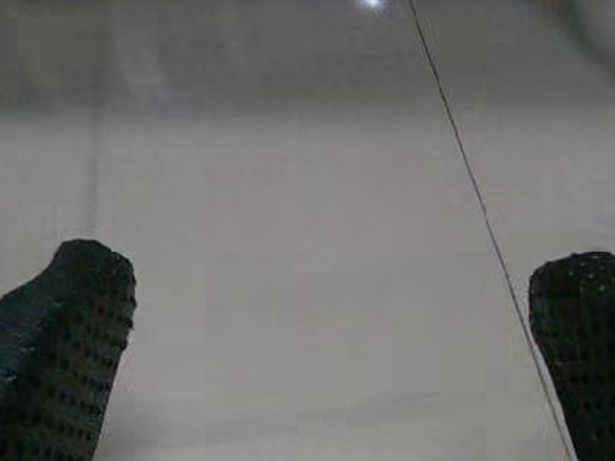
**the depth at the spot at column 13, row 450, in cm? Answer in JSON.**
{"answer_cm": 6.1}

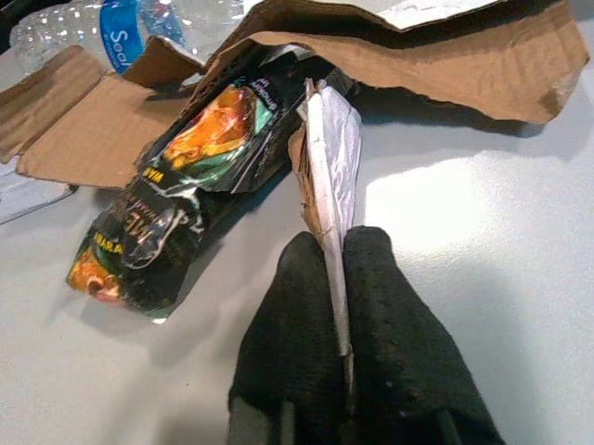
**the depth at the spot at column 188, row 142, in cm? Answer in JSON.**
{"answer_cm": 12.6}

